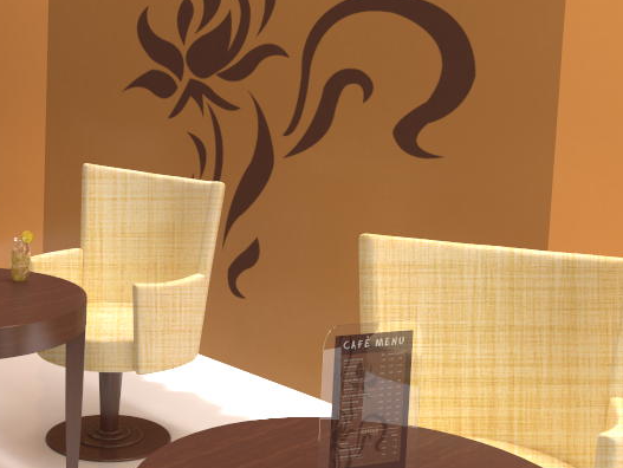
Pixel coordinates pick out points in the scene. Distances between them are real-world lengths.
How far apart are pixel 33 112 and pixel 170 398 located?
2035 millimetres

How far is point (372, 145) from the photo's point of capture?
4030 millimetres

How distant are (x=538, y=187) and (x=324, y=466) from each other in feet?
6.13

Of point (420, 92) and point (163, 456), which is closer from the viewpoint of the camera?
point (163, 456)

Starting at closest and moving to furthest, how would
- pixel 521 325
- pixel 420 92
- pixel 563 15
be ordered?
1. pixel 521 325
2. pixel 563 15
3. pixel 420 92

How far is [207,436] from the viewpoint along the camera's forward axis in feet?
7.37

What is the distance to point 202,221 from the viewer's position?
3994 mm

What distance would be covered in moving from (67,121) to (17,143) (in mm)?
546

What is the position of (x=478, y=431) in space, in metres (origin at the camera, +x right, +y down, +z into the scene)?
(0.45, 0.54, 3.00)

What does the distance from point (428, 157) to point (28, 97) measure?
278cm

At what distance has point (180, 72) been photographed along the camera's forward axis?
4.79 m

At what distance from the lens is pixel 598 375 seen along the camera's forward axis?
278cm

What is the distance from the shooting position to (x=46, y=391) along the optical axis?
4.51 meters

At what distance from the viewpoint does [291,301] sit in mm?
4412

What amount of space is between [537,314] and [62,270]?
6.51ft

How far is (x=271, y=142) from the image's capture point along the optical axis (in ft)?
14.5

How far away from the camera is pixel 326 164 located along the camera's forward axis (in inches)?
166

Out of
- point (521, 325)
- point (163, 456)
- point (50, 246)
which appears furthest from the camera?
point (50, 246)

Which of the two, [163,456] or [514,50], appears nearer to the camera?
[163,456]

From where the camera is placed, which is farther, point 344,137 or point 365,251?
point 344,137

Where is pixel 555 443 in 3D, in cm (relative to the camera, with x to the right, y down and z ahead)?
(64, 55, 290)

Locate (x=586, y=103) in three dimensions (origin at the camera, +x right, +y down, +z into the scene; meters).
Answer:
(0.87, -0.42, 3.41)

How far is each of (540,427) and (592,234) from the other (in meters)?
0.78
